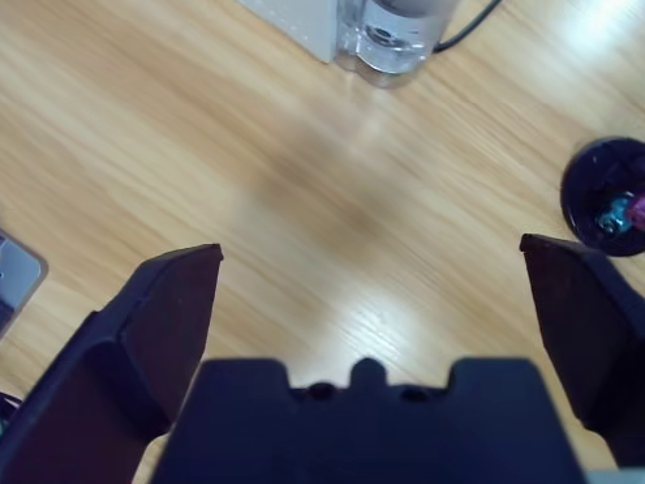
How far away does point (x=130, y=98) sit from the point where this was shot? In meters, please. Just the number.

0.347

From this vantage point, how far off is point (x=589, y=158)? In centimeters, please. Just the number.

33.0

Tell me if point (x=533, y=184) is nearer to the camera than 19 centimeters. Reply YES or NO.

NO

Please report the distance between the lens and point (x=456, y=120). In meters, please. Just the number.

0.343

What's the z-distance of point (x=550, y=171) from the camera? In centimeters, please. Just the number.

33.8

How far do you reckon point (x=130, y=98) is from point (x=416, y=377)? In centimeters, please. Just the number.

33.6

